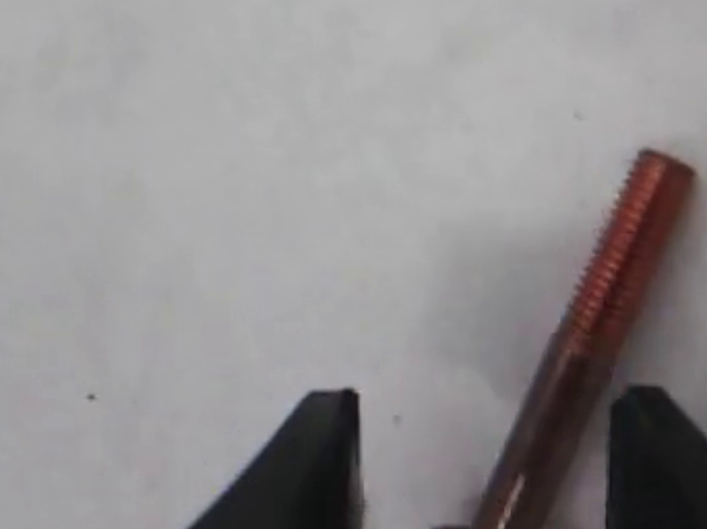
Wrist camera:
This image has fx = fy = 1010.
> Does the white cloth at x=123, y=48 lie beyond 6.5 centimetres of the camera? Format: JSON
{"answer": true}
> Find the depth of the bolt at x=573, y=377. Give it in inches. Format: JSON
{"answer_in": 5.4}
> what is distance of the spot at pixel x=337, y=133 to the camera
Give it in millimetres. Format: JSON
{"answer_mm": 151}
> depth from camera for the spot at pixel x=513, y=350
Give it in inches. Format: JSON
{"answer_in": 5.8}
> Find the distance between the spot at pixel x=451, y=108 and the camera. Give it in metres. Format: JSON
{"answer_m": 0.144}
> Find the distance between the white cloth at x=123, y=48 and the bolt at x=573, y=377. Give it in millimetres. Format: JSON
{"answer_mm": 84}
